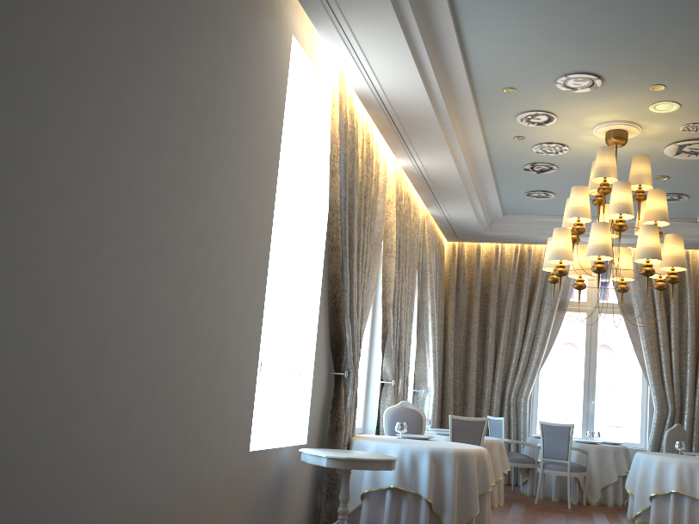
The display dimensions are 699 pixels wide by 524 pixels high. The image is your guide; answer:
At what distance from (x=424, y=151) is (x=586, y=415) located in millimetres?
6347

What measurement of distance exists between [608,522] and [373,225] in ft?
14.8

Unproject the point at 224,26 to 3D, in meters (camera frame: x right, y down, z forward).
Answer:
(-0.80, -1.52, 4.98)

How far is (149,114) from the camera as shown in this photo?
13.5 ft

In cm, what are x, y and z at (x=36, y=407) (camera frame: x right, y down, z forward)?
(-135, 63, 331)

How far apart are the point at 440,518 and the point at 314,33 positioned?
4.48 meters

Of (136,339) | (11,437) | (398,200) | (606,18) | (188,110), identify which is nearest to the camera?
(11,437)

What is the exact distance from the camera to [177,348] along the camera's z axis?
4515mm

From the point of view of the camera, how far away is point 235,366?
5330 mm

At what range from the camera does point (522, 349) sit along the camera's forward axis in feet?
41.7

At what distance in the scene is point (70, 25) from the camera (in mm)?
3462

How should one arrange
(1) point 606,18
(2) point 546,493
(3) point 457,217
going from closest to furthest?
(1) point 606,18
(2) point 546,493
(3) point 457,217

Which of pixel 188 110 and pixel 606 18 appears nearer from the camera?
pixel 188 110

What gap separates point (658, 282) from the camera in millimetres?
8071

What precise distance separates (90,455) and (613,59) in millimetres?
5363

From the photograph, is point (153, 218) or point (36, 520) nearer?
point (36, 520)

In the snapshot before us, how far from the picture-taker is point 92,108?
364 centimetres

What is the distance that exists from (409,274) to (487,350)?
333 centimetres

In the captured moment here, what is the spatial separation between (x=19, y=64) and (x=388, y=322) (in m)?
6.86

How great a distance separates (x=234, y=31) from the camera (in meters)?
5.13

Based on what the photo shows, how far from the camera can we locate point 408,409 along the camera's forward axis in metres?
8.84

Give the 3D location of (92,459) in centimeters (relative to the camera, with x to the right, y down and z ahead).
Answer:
(-125, 96, 372)

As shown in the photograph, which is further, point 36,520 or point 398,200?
point 398,200
